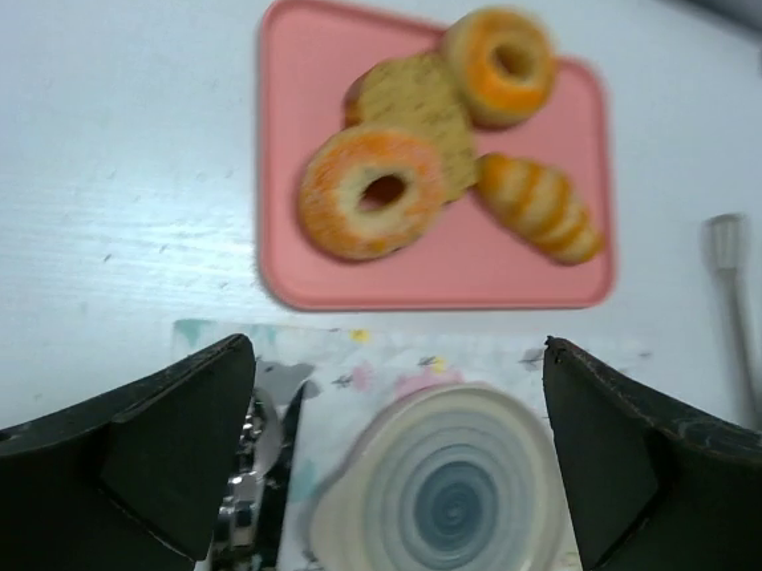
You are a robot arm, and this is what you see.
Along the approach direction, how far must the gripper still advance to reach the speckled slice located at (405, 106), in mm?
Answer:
254 mm
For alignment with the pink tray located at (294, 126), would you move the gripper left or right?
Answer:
left
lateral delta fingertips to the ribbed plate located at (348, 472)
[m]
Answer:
left 0.039 m
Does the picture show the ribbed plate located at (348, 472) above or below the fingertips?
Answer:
below
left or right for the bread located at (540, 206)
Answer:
right
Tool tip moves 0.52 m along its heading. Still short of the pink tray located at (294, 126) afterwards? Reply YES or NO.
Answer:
NO
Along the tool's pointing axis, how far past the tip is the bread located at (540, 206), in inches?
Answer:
8.8 in
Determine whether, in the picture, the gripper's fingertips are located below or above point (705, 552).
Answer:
above
